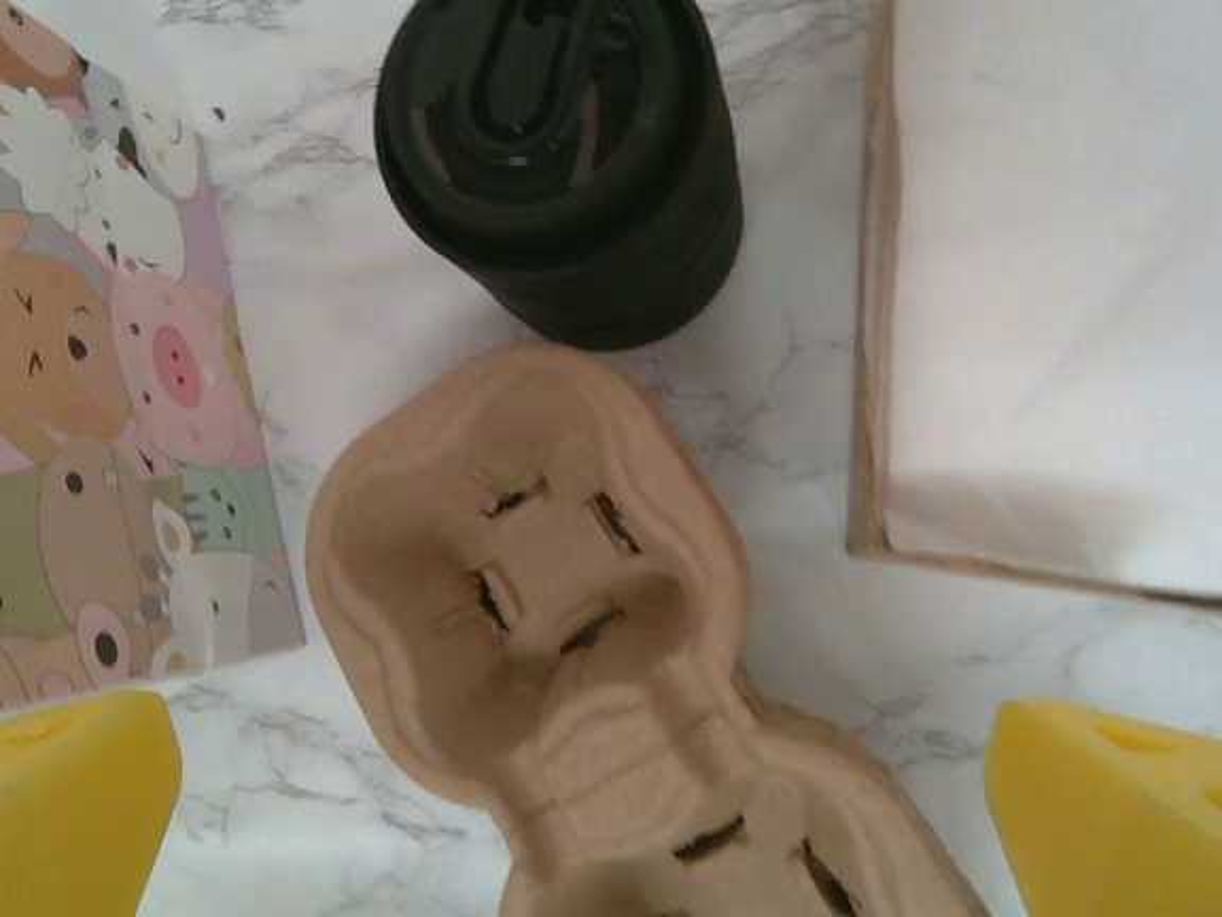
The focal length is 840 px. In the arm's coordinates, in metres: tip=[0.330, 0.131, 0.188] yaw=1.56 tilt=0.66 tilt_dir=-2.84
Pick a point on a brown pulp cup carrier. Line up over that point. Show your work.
Brown pulp cup carrier: at (531, 576)
Spot straight below the gripper: (691, 654)
Gap right in the picture ≈ -0.051 m
Gap up in the picture ≈ 0.018 m
Picture right, in the arm's axes = (cos(yaw), sin(yaw)) = (cos(1.56), sin(1.56)) = (0.011, 1.000)
Picture up, in the arm's axes = (-sin(yaw), cos(yaw)) = (-1.000, 0.011)
Move = gap right × picture right + gap up × picture up = -0.051 × (0.011, 1.000) + 0.018 × (-1.000, 0.011) = (-0.019, -0.051) m
Target = tip + move = (0.330, 0.131) + (-0.019, -0.051) = (0.311, 0.080) m
Length of the move = √((-0.019)² + (-0.051)²) = 0.054 m
Lined up before moving (within 0.02 m)? 0.054 ≥ 0.02, so no
